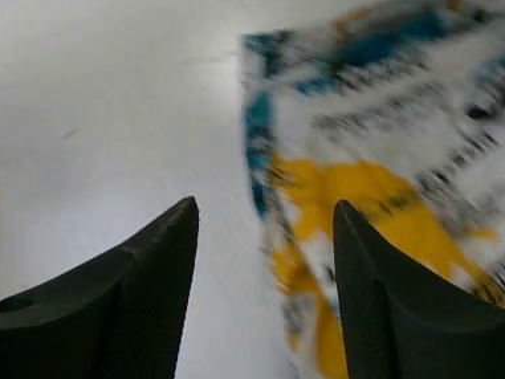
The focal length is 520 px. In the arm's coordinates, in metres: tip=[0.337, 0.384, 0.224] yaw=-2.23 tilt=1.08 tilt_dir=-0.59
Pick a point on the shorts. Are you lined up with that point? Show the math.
Shorts: at (472, 174)
Where the gripper would land if lowered vertically: (307, 231)
Offset right in the picture ≈ 0.098 m
Offset up in the picture ≈ 0.035 m
Picture right, in the arm's axes = (cos(yaw), sin(yaw)) = (cos(-2.23), sin(-2.23)) = (-0.612, -0.790)
Picture up, in the arm's axes = (-sin(yaw), cos(yaw)) = (0.790, -0.612)
Move = offset right × picture right + offset up × picture up = 0.098 × (-0.612, -0.790) + 0.035 × (0.790, -0.612) = (-0.032, -0.099) m
Goal = tip + move = (0.337, 0.384) + (-0.032, -0.099) = (0.305, 0.285) m
Distance to move = √((-0.032)² + (-0.099)²) = 0.104 m
Lined up (within 0.02 m)? 0.104 ≥ 0.02, so no
